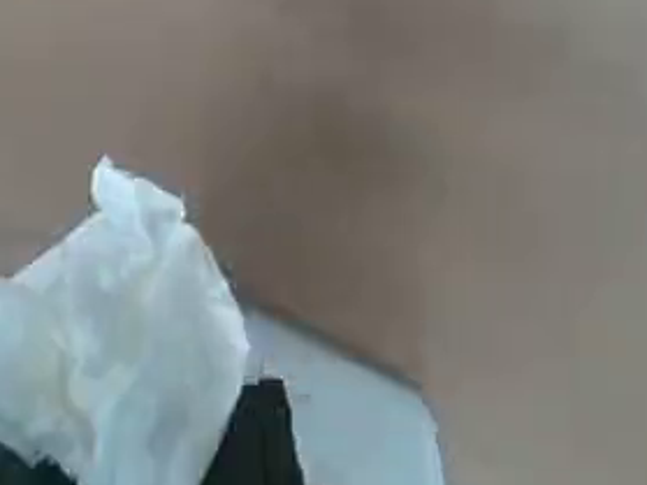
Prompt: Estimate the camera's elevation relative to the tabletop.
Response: 30.2 cm

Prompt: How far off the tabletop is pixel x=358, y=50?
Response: 0.0 cm

